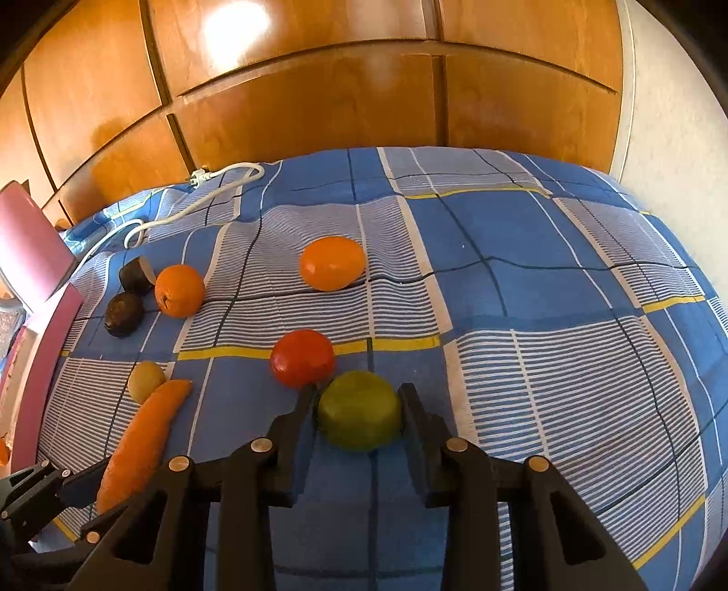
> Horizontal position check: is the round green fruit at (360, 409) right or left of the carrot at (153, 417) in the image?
right
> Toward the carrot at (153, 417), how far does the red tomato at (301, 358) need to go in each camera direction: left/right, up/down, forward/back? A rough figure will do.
8 cm left; 3 cm down; 1 cm back
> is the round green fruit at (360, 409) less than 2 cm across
nope
